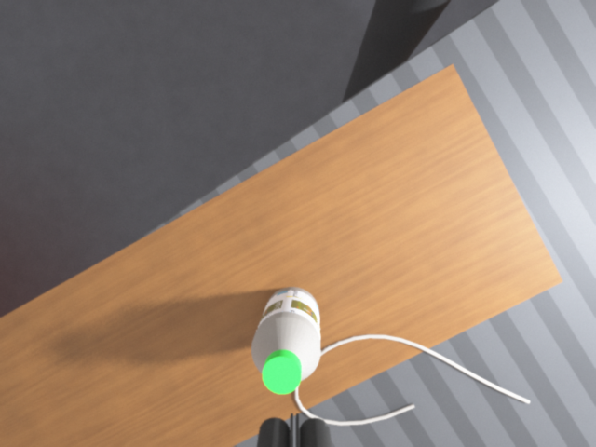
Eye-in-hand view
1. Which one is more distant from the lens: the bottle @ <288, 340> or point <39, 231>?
Point <39, 231>, I'd say.
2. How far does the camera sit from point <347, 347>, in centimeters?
It's 44.3 centimeters away.
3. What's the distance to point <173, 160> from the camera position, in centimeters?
Maybe 135.5 centimeters.
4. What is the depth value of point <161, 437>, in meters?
Estimated at 0.462 meters.
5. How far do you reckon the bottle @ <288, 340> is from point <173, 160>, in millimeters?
About 1168 millimeters apart.
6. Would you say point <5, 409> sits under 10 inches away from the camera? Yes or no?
No.
